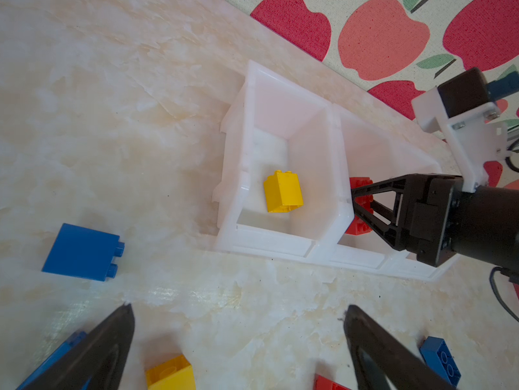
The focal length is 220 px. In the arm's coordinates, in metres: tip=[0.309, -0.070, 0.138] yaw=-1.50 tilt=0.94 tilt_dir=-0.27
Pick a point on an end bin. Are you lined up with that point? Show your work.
End bin: pixel (271, 101)
Spot straight below the gripper: (178, 302)
Gap right in the picture ≈ 0.082 m
Gap up in the picture ≈ 0.209 m
Picture right, in the arm's axes = (cos(yaw), sin(yaw)) = (cos(-1.50), sin(-1.50)) = (0.071, -0.997)
Picture up, in the arm's axes = (-sin(yaw), cos(yaw)) = (0.997, 0.071)
Move = gap right * picture right + gap up * picture up = 0.082 * (0.071, -0.997) + 0.209 * (0.997, 0.071) = (0.214, -0.067) m
New position = tip + move = (0.309, -0.070) + (0.214, -0.067) = (0.523, -0.137) m
Length of the move = sqrt(0.214^2 + (-0.067)^2) = 0.224 m
Lined up (within 0.02 m)? 0.224 >= 0.02, so no
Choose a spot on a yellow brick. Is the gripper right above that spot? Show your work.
Yellow brick: pixel (283, 192)
Spot straight below the gripper: (178, 302)
Gap right in the picture ≈ 0.104 m
Gap up in the picture ≈ 0.107 m
Picture right, in the arm's axes = (cos(yaw), sin(yaw)) = (cos(-1.50), sin(-1.50)) = (0.071, -0.997)
Picture up, in the arm's axes = (-sin(yaw), cos(yaw)) = (0.997, 0.071)
Move = gap right * picture right + gap up * picture up = 0.104 * (0.071, -0.997) + 0.107 * (0.997, 0.071) = (0.114, -0.096) m
New position = tip + move = (0.309, -0.070) + (0.114, -0.096) = (0.423, -0.166) m
Length of the move = sqrt(0.114^2 + (-0.096)^2) = 0.149 m
Lined up (within 0.02 m)? 0.149 >= 0.02, so no
